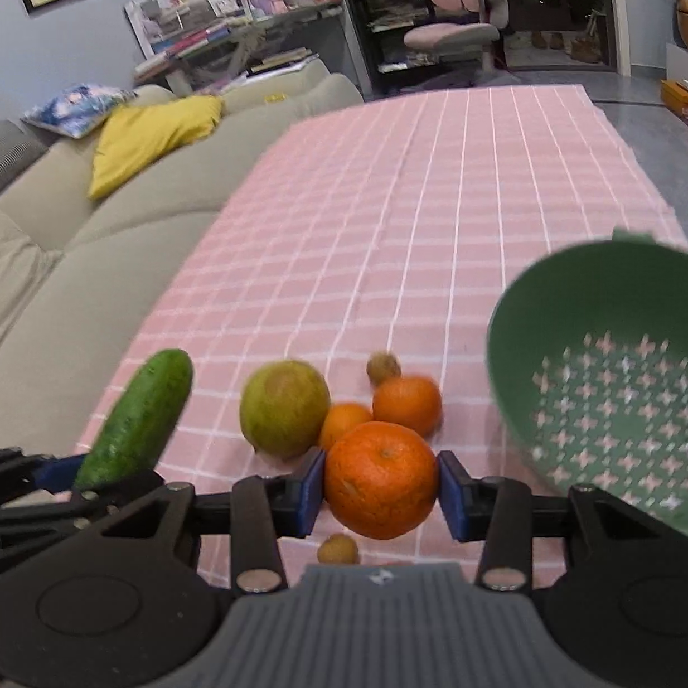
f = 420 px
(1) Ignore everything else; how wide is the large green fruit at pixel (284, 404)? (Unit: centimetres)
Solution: 5.7 cm
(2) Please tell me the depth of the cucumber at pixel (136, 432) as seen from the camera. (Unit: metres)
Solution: 0.179 m
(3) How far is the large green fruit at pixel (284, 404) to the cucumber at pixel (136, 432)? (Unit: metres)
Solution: 0.100 m
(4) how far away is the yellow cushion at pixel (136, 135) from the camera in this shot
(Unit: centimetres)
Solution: 99.5 cm
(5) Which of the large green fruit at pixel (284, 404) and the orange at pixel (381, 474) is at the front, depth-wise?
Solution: the orange
